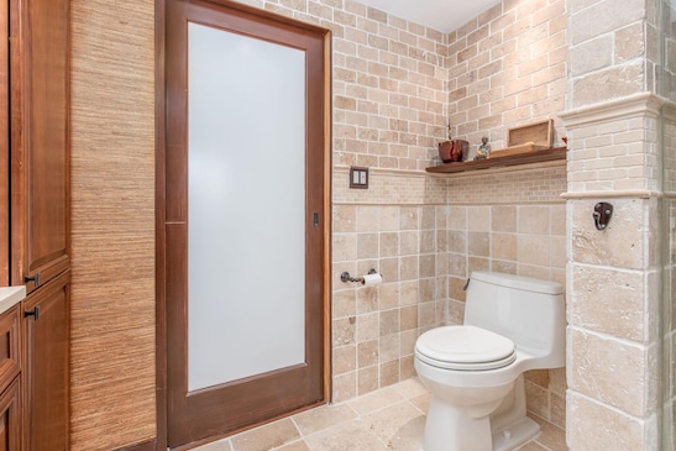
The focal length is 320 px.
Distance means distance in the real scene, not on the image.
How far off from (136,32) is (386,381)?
7.68 feet

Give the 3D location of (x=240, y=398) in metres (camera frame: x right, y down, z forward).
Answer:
(-0.52, 0.91, 1.72)

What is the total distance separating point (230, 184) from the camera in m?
1.66

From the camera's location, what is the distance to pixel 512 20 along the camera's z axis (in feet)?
6.44

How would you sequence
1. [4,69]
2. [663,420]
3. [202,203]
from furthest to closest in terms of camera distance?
1. [202,203]
2. [663,420]
3. [4,69]

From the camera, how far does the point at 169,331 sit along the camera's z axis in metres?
1.53

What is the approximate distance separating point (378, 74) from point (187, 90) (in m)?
1.15

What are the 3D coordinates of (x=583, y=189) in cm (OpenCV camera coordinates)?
(72, -11, 99)

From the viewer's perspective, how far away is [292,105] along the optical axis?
71.5 inches

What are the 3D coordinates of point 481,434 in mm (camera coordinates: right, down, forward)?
(646, 949, 1542)

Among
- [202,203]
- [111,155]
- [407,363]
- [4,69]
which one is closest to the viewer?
[4,69]

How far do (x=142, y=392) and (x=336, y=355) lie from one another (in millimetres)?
1015

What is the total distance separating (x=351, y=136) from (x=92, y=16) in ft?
4.38

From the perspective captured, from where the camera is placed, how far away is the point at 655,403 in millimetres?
913

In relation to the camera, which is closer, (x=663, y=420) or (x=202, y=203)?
(x=663, y=420)

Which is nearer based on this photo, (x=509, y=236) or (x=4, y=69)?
(x=4, y=69)

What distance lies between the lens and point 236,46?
65.1 inches

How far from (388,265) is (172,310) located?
1.27m

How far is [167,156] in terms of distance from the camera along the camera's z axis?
4.91 ft

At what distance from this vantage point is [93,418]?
4.32 ft

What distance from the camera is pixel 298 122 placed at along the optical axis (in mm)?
1838

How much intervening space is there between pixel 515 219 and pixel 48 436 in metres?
2.33

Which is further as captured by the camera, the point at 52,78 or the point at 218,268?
the point at 218,268
